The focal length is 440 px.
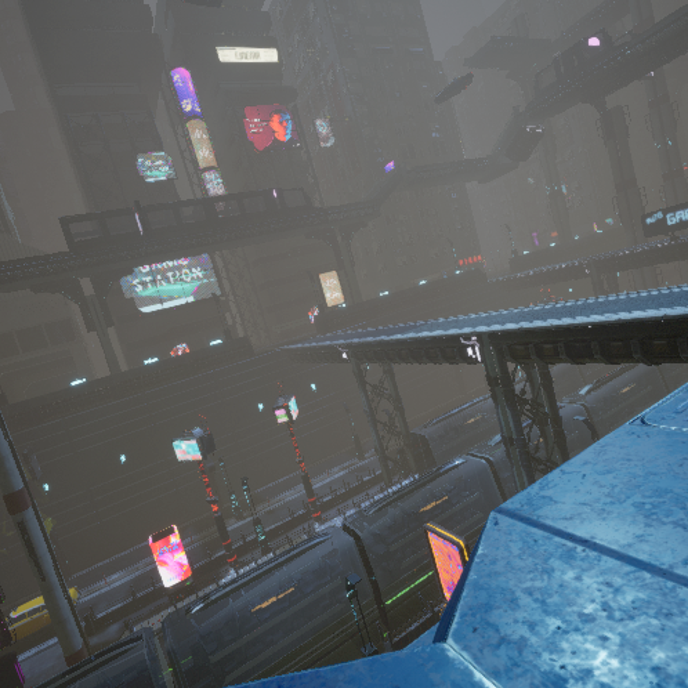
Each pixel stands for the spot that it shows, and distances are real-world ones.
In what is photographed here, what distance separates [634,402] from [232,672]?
102ft

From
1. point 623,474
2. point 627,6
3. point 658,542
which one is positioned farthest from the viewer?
point 627,6

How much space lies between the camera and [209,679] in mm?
18308

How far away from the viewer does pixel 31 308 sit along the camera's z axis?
4949 centimetres

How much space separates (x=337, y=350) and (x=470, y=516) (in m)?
14.5

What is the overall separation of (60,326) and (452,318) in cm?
4314

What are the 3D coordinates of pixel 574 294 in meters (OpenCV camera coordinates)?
(33.56, -7.16, 63.74)

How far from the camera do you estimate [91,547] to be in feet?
117

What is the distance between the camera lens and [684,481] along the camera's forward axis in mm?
1372

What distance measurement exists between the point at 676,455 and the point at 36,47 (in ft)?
201

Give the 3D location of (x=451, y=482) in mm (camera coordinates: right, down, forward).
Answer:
(5836, 7527, 23851)

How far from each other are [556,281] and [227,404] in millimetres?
37979

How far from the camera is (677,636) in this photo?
2.90 ft

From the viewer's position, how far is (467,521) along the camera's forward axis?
22.0 meters

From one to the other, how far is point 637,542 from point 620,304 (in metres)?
17.1

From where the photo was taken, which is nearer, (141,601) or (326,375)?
(141,601)

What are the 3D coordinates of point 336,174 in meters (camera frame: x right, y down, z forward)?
(-1.08, -25.81, 67.48)

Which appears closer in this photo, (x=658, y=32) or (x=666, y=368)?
(x=666, y=368)

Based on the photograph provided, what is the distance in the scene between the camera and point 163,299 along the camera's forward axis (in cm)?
4844

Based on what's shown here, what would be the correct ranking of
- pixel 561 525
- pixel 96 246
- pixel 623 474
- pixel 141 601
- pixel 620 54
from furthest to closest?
pixel 620 54 → pixel 96 246 → pixel 141 601 → pixel 623 474 → pixel 561 525

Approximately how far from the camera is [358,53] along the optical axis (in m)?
62.0

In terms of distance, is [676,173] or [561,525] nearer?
[561,525]

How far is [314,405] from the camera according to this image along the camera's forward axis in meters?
44.6
